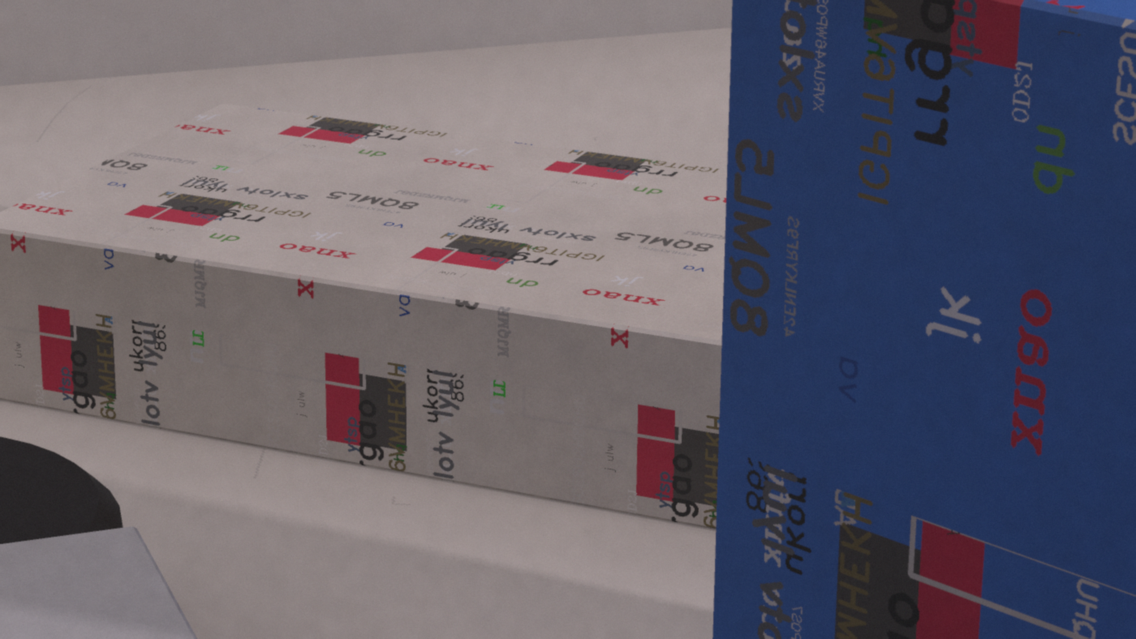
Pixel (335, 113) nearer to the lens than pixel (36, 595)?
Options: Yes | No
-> No
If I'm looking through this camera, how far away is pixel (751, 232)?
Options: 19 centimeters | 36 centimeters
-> 36 centimeters
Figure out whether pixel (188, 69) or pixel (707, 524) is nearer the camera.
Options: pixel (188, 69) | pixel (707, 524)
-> pixel (707, 524)
